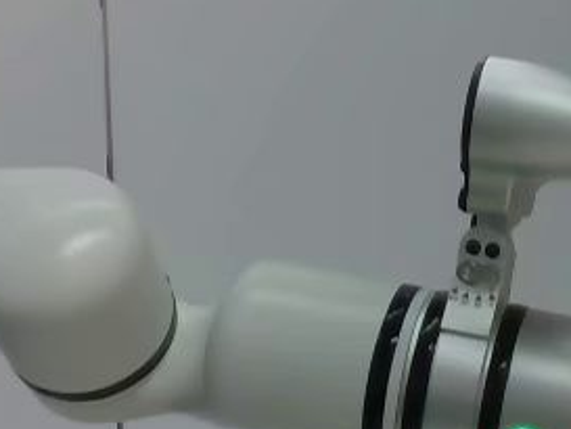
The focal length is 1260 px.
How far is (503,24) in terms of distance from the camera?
999 mm

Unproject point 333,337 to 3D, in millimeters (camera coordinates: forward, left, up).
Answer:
(432, -16, -42)

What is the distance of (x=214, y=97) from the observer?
945mm

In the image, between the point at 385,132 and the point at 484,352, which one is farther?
the point at 385,132

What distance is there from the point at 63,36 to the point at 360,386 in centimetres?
55.2

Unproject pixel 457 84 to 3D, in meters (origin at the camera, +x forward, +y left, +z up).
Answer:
(0.993, -0.135, 0.103)

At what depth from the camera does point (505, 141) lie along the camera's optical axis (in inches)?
16.03

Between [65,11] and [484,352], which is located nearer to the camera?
[484,352]

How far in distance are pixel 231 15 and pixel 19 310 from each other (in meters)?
0.56

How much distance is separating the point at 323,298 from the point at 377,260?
0.55m

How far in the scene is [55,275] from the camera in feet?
1.36

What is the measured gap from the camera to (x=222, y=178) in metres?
0.95

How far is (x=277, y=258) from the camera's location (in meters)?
0.97

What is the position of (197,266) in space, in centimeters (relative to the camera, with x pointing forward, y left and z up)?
(95.2, 6.5, -3.9)

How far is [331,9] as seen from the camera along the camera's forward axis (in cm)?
96.2

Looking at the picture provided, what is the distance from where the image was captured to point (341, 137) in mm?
972

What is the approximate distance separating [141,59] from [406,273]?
0.858 ft

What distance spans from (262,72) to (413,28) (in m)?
0.12

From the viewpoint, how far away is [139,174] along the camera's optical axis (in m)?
0.94

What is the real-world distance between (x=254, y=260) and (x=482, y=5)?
0.27 m
